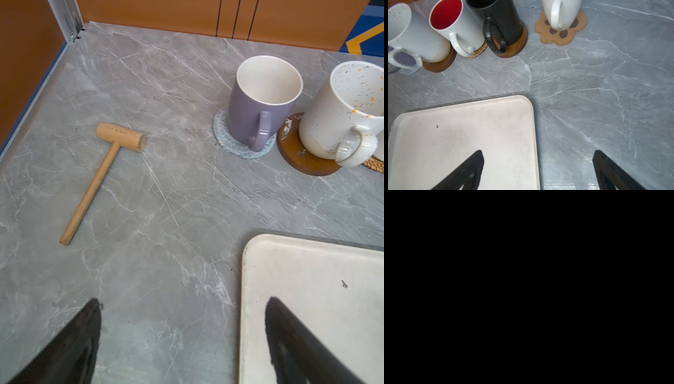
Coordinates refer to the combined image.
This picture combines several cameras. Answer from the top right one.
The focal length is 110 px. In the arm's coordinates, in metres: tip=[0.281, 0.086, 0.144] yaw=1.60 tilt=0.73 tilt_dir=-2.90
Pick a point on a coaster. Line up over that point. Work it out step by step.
Coaster: at (556, 40)
Spot straight below the gripper: (553, 138)
Error right in the picture ≈ 0.013 m
Error up in the picture ≈ 0.209 m
Picture right, in the arm's axes = (cos(yaw), sin(yaw)) = (cos(1.60), sin(1.60)) = (-0.029, 1.000)
Picture up, in the arm's axes = (-sin(yaw), cos(yaw)) = (-1.000, -0.029)
Move = error right · picture right + error up · picture up = 0.013 · (-0.029, 1.000) + 0.209 · (-1.000, -0.029) = (-0.209, 0.007) m
Target = tip + move = (0.281, 0.086) + (-0.209, 0.007) = (0.072, 0.093) m
Length of the move = √((-0.209)² + 0.007²) = 0.209 m
Lined up to begin with (within 0.02 m)? 0.209 ≥ 0.02, so no
